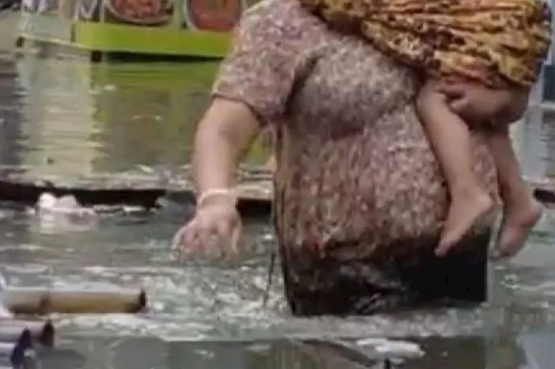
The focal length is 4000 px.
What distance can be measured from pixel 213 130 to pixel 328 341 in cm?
58

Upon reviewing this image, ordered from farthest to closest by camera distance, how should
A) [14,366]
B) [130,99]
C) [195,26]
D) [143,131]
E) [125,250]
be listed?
[195,26], [130,99], [143,131], [125,250], [14,366]

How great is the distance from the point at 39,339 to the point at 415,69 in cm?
138

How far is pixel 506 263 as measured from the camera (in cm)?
1209

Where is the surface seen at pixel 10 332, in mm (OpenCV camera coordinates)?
(-585, 325, 8802)

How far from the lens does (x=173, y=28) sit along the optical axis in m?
34.8

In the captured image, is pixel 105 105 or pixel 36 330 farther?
pixel 105 105

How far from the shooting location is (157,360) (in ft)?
29.5

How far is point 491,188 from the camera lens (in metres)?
9.96

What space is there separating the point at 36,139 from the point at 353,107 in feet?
32.4

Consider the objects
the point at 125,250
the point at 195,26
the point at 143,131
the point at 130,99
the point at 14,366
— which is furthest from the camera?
the point at 195,26

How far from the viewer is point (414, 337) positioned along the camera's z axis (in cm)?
947

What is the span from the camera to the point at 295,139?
32.6 feet

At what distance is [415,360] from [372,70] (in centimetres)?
110

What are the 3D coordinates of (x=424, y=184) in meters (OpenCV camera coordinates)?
(0.36, 0.00, 9.86)

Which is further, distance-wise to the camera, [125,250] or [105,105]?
[105,105]

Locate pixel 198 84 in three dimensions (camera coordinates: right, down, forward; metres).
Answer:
(-0.57, -0.73, 29.14)

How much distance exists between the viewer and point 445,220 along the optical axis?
990 centimetres

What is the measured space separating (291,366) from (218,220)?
0.37 m

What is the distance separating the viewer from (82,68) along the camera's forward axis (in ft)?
106

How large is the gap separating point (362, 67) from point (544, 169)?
8134 millimetres

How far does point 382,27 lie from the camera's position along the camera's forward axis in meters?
9.85

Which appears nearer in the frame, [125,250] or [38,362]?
[38,362]
